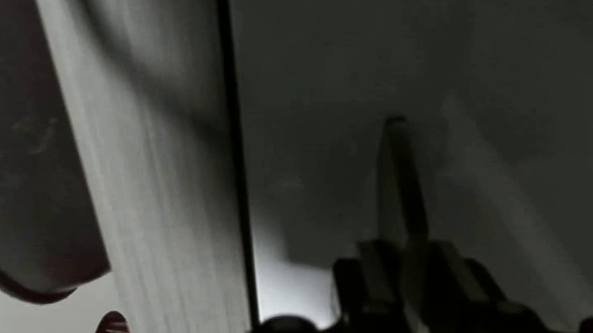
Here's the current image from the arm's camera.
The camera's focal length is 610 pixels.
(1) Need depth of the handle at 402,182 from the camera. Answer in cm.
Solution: 15.2 cm
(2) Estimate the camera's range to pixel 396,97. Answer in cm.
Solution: 16.0 cm
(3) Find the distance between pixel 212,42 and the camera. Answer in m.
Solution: 0.148 m
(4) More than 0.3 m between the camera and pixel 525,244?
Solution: no
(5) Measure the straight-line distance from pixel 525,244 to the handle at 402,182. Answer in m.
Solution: 0.061 m
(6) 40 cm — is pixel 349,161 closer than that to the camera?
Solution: yes
